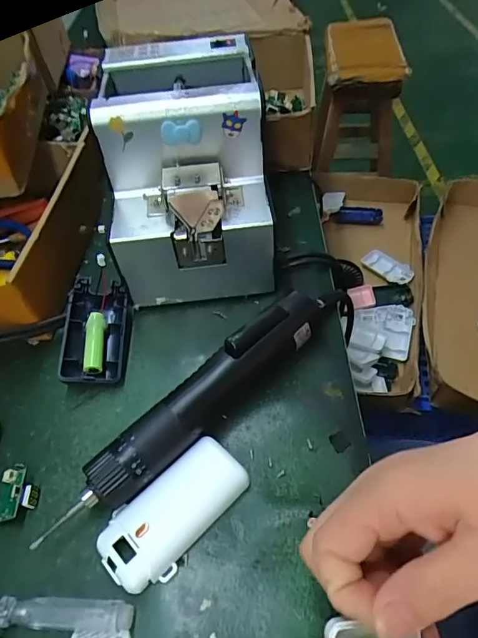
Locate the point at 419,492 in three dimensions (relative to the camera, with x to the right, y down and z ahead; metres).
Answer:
(0.076, 0.074, 0.188)

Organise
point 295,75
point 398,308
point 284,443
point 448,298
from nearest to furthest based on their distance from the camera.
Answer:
point 284,443 < point 295,75 < point 398,308 < point 448,298

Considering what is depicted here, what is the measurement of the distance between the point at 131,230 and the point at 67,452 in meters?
0.164

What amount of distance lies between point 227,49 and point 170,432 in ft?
0.977

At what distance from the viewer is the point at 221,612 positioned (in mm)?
241

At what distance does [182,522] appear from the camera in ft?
0.860

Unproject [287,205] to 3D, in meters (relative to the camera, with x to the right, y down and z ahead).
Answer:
(0.051, -0.118, 0.461)

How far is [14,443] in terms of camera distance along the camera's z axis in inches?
12.33

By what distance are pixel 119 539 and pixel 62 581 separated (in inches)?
1.64

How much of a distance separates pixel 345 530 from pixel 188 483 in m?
0.112

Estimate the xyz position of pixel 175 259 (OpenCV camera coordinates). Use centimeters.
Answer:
(-4.9, -4.6, 34.0)

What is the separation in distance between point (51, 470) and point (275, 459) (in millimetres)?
151

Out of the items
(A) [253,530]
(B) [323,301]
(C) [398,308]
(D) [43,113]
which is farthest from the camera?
(C) [398,308]

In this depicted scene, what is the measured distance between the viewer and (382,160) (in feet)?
4.091

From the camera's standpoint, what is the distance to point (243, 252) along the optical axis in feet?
1.126

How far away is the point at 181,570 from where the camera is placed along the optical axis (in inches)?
10.02

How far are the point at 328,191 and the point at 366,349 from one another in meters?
0.439

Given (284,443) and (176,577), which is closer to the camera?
(176,577)

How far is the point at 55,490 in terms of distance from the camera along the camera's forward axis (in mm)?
290

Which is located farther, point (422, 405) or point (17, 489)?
point (422, 405)

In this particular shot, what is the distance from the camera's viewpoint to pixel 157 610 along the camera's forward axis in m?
0.243

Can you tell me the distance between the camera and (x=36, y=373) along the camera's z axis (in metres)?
0.350

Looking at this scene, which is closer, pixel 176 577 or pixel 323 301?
pixel 176 577
